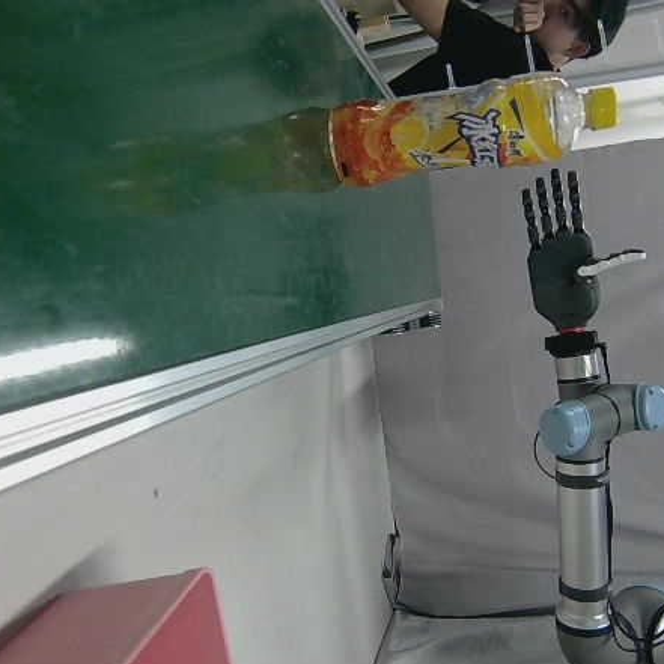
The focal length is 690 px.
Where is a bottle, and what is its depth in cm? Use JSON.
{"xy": [523, 119], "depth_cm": 50.2}
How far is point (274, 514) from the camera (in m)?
0.89
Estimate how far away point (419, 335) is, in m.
1.53
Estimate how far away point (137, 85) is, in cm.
25.0
